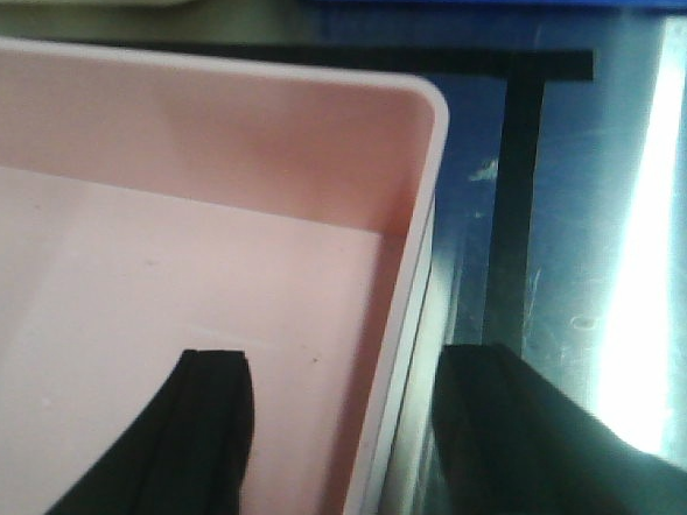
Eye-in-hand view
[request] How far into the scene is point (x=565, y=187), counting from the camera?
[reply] The camera is separated from point (x=565, y=187) by 0.261 m.
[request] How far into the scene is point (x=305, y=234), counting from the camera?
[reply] The camera is separated from point (x=305, y=234) by 0.274 m.
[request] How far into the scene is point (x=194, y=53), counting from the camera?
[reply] The camera is separated from point (x=194, y=53) by 0.330 m.
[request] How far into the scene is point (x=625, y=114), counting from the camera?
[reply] The camera is separated from point (x=625, y=114) by 0.270 m.
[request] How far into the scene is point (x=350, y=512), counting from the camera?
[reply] The camera is separated from point (x=350, y=512) by 0.143 m.
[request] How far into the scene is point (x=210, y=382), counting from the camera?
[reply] The camera is separated from point (x=210, y=382) by 0.096 m.
